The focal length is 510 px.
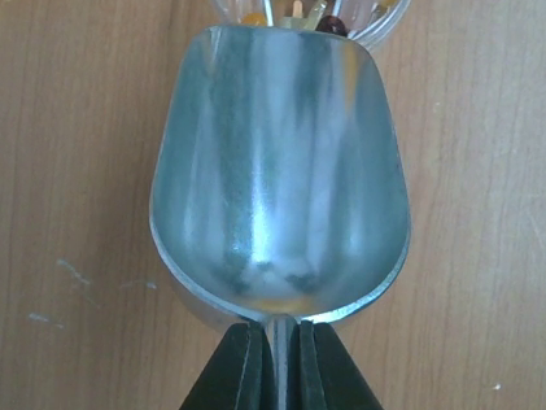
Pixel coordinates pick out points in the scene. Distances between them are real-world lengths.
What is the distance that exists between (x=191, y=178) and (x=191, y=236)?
0.015 metres

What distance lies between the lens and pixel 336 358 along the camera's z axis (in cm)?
7.7

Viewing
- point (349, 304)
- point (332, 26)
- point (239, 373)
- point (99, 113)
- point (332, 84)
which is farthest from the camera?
point (99, 113)

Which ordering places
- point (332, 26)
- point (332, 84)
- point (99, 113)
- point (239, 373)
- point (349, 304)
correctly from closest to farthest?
point (239, 373), point (349, 304), point (332, 84), point (332, 26), point (99, 113)

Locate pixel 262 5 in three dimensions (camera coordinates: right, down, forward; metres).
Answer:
(-0.005, -0.095, 0.237)

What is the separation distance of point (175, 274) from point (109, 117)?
0.172 meters

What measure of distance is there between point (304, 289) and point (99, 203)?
178mm

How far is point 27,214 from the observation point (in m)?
0.264

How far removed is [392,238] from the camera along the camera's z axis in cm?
11.3

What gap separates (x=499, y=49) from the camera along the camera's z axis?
0.766 ft

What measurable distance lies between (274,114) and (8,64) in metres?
0.198

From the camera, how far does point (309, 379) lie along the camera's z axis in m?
0.071

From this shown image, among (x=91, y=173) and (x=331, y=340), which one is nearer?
(x=331, y=340)

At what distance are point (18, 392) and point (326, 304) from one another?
9.18 inches

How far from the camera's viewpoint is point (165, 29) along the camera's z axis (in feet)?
0.819

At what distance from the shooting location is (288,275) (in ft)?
0.368

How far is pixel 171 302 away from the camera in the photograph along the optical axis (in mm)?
259

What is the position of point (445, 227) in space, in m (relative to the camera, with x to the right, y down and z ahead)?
(0.082, 0.011, 0.242)

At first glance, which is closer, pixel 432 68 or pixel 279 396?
pixel 279 396

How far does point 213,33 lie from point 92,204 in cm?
15.0

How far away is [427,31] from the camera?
23.6 cm

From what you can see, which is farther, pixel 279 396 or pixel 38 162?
pixel 38 162

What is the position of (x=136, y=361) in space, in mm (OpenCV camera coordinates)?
(-69, 79, 263)
